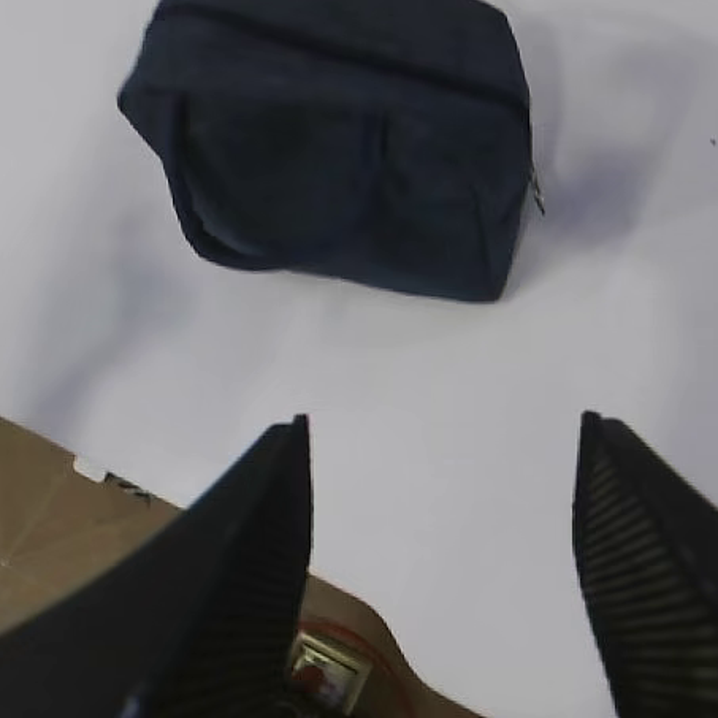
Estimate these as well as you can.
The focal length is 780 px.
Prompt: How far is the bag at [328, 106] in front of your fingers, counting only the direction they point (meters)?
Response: around 0.312 m

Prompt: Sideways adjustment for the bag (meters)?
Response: left by 0.051 m

